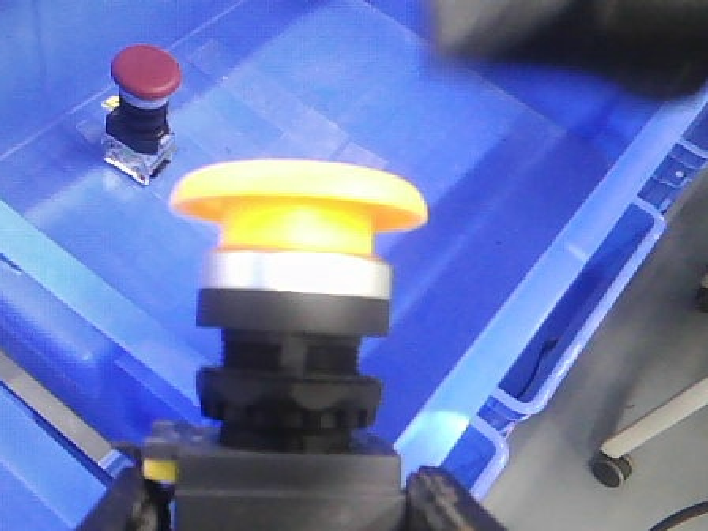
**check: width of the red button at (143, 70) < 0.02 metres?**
No.

